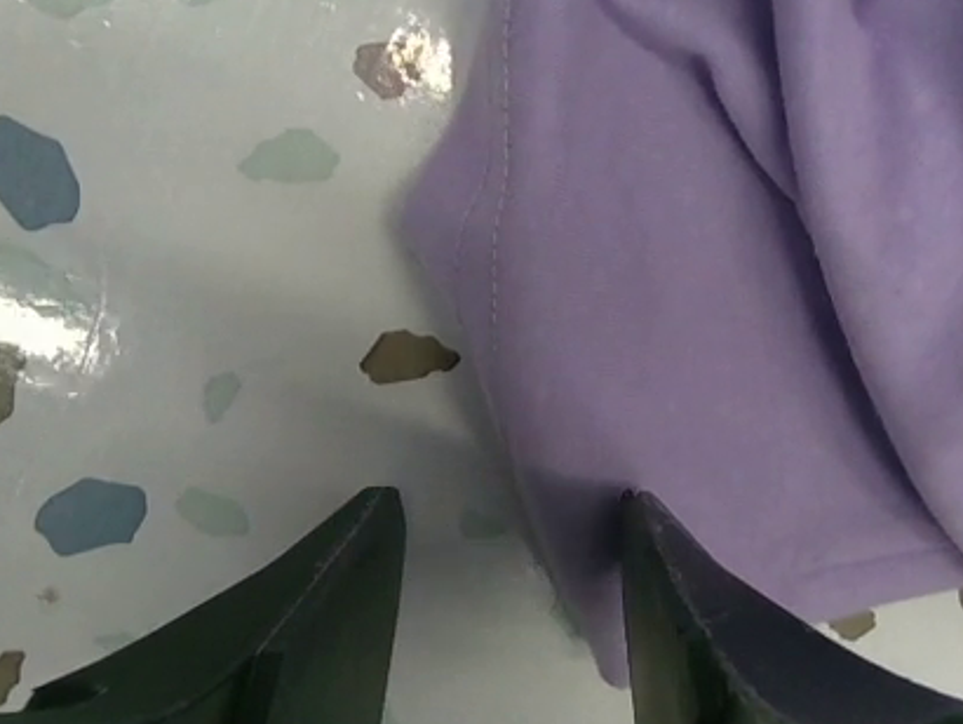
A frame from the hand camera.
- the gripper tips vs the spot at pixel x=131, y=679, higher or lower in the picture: higher
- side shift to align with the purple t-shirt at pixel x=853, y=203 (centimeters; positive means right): 5.5
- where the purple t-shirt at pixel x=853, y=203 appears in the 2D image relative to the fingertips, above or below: above
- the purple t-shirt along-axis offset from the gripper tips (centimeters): 3.2
